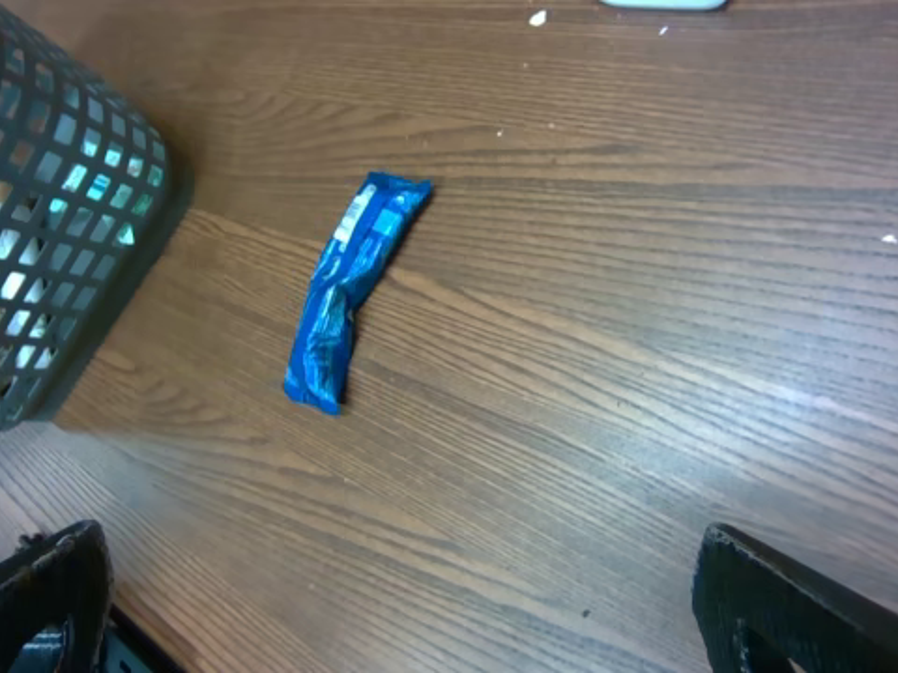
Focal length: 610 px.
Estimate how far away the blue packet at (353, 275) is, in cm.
46.3
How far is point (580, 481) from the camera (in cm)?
37.1
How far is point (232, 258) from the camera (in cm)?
55.3
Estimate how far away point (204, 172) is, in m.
0.594
